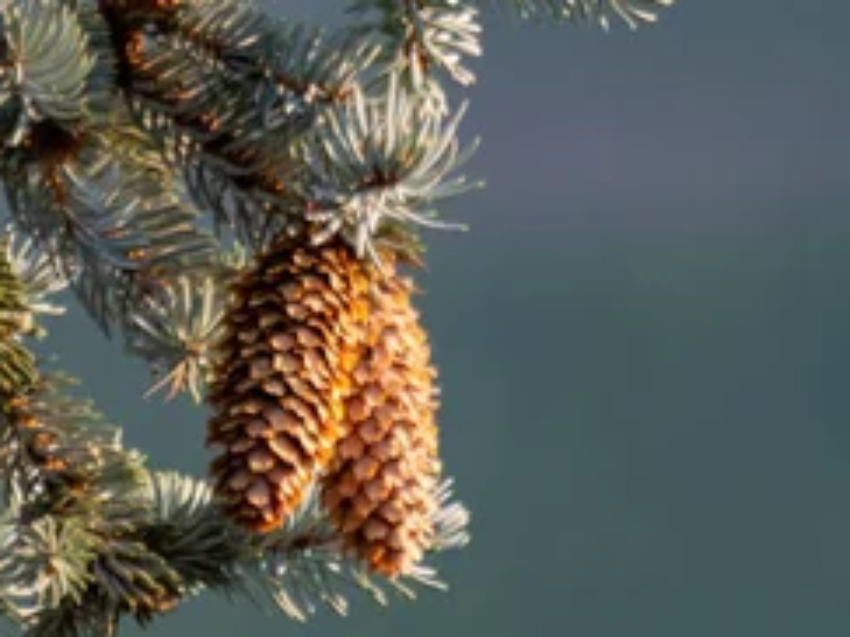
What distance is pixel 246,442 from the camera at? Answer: 0.948 m
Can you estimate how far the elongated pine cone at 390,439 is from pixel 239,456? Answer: 0.043 m
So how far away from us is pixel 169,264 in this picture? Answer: 0.996 m
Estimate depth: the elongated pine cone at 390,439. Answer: 0.968 m
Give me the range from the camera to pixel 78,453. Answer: 1.031 m
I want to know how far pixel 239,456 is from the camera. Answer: 0.949 m
